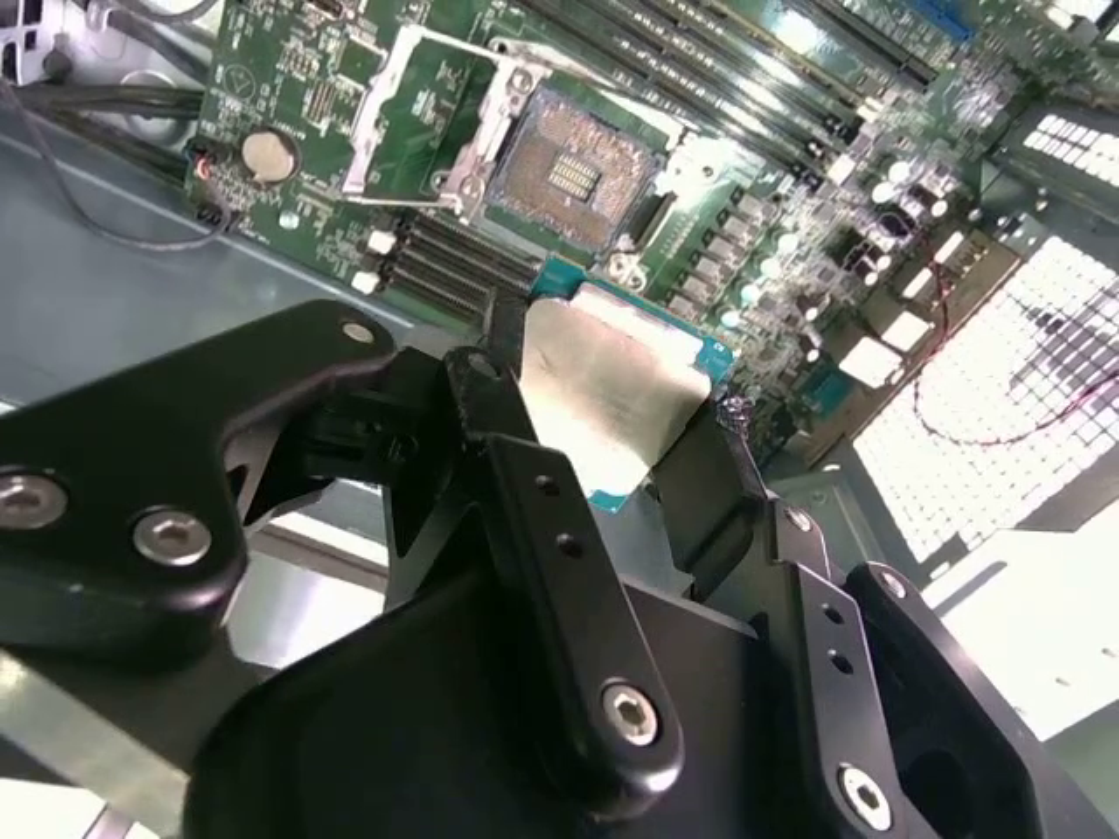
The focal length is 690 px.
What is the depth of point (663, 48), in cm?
25.5
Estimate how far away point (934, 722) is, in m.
0.094
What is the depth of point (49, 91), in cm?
27.1
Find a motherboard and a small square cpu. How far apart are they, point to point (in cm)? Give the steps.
Motherboard: at (731, 161), depth ≈ 28.0 cm
Small square cpu: at (572, 175), depth ≈ 28.2 cm
Difference in the image plane ≈ 6.5 cm
Depth difference = 28.2 - 28.0 = 0.2 cm
Distance = √(difference in the image plane² + depth difference²) = √(6.5² + 0.2²) = 6.5 cm
